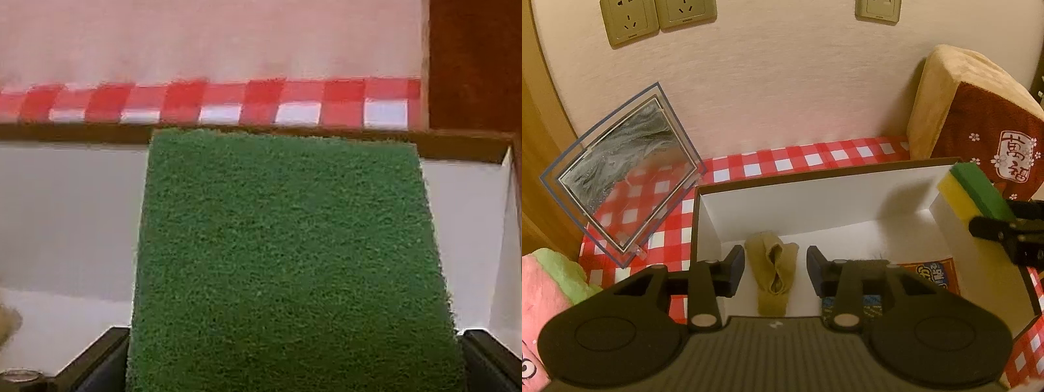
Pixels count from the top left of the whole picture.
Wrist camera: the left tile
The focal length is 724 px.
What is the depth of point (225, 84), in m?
0.487
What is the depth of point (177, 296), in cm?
13.0
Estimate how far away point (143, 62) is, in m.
0.504
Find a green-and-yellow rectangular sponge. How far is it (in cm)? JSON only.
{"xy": [298, 353], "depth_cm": 12.2}
